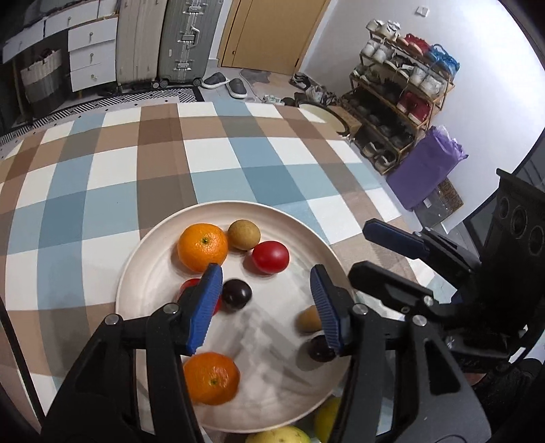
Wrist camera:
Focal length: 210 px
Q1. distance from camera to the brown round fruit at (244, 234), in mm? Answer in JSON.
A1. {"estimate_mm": 176}

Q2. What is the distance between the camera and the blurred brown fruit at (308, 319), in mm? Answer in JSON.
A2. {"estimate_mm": 159}

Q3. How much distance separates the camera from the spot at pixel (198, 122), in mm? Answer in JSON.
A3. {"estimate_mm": 294}

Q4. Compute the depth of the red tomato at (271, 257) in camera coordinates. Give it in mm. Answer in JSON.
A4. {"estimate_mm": 171}

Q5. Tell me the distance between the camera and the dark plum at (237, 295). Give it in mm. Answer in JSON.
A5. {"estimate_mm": 145}

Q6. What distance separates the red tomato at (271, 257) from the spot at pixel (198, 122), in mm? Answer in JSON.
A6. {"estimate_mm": 244}

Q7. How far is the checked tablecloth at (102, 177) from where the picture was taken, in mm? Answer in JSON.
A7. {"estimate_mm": 188}

